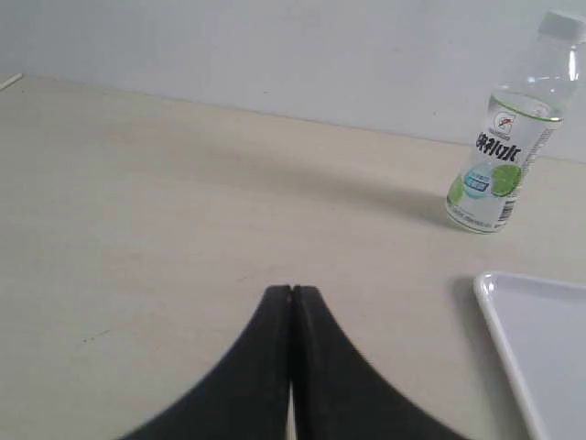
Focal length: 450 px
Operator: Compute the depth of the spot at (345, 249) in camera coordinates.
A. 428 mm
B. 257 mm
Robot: A
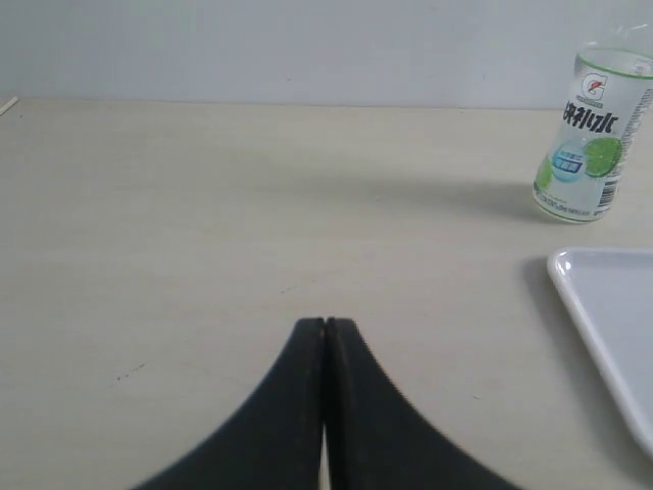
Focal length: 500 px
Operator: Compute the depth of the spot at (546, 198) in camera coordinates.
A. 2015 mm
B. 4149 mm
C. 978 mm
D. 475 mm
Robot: D
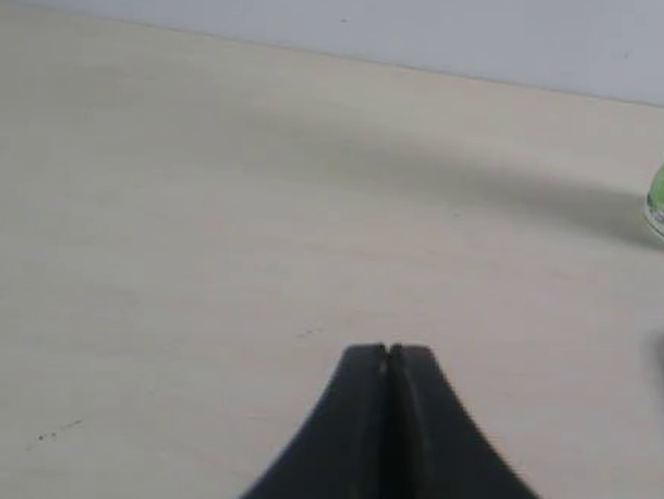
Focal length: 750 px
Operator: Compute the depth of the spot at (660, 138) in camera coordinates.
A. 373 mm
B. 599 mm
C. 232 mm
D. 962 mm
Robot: B
